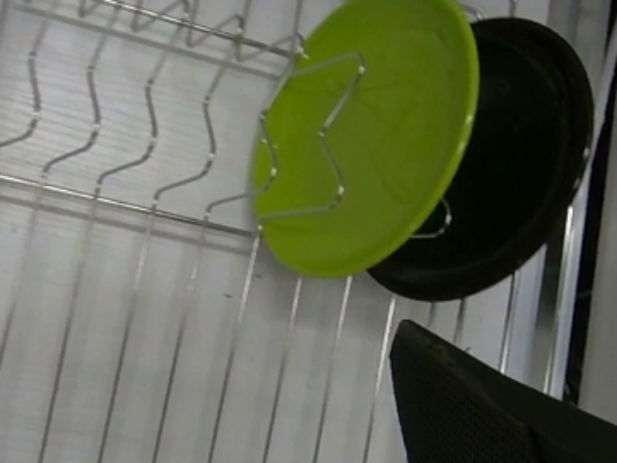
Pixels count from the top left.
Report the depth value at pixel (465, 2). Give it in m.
Its depth is about 0.462 metres.
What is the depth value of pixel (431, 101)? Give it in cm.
Estimated at 30.8 centimetres.
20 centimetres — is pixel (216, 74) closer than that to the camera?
No
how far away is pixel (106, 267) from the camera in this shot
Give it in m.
That's 0.369 metres.
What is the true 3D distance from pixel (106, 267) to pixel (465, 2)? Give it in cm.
About 29.0 centimetres, straight-line.
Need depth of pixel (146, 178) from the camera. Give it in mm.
Roughly 381 millimetres from the viewpoint.
